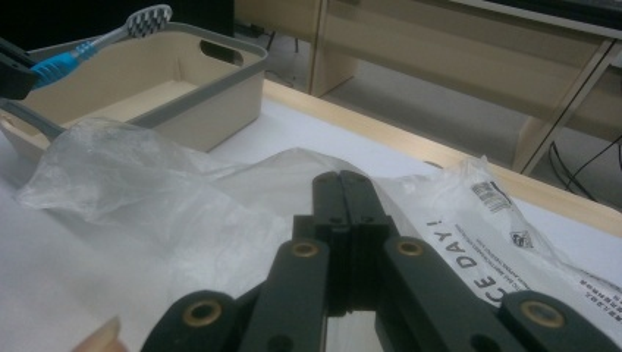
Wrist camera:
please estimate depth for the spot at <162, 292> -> 0.249m or so.
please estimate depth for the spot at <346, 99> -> 2.078m or so.
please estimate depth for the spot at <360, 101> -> 2.078m or so.
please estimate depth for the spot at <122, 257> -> 0.269m or so.
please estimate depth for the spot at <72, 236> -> 0.278m or so.
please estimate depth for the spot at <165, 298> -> 0.246m or so.
